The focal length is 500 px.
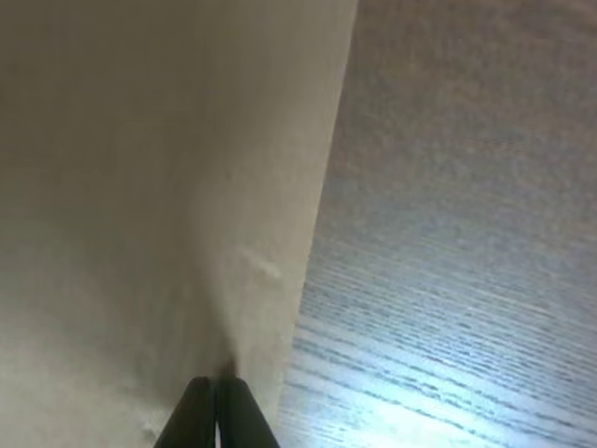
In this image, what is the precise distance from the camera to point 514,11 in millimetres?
196

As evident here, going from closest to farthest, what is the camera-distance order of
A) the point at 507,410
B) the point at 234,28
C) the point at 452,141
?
the point at 234,28 < the point at 452,141 < the point at 507,410

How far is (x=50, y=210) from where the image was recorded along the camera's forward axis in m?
0.204

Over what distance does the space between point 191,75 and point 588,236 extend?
0.174m

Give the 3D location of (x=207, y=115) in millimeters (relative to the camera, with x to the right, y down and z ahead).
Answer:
(-37, -44, 199)

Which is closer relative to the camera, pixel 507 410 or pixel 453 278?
pixel 453 278

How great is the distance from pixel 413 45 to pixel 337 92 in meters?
0.032

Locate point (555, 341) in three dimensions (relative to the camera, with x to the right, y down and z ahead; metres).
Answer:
(0.110, 0.051, 0.239)

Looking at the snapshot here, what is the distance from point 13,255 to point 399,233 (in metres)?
0.168

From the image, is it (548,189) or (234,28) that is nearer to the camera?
(234,28)

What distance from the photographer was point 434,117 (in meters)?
0.206

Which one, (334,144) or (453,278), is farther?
(453,278)

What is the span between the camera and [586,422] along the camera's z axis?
0.829 feet

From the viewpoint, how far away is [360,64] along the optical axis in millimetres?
197

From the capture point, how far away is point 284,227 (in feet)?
0.703

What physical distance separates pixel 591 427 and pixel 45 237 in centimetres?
26.2

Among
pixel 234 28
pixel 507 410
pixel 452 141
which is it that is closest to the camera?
pixel 234 28

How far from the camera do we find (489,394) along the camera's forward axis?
0.805ft

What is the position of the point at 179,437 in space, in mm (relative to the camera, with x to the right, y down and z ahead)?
(-17, 30, 68)

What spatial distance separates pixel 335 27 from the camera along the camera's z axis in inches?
7.58

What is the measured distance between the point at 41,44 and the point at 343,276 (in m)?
0.158

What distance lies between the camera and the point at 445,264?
0.225 metres
